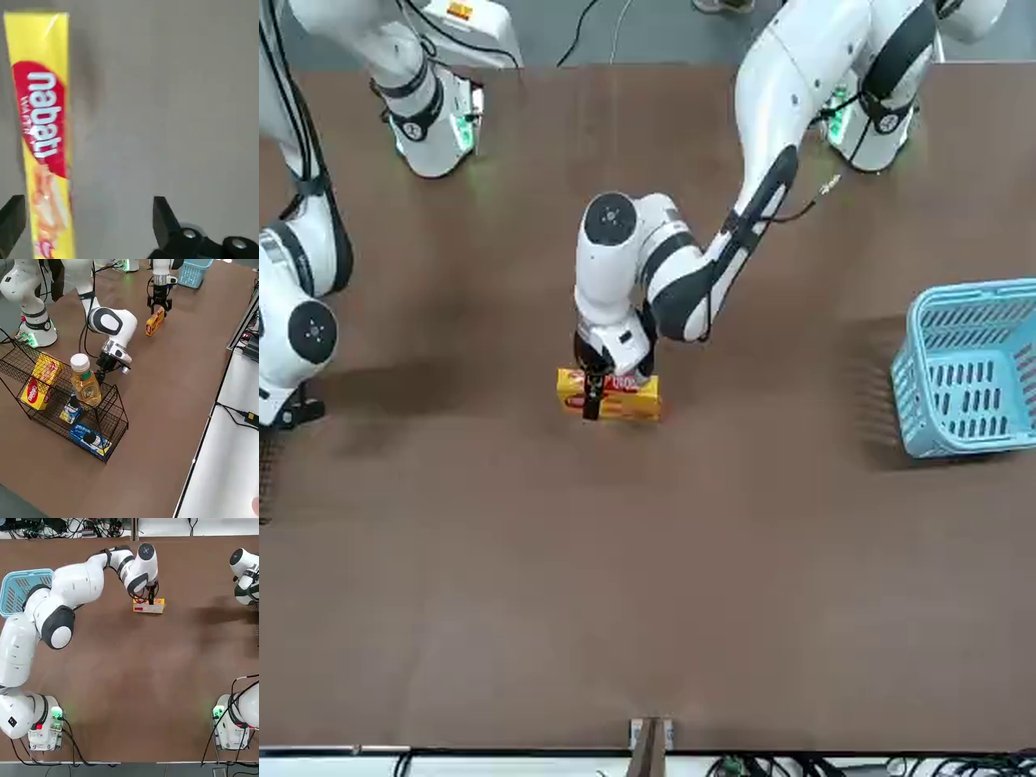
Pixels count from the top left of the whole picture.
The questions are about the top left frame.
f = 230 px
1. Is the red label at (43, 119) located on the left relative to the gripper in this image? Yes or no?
Yes.
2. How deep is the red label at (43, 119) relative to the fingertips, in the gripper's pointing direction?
0.7 cm.
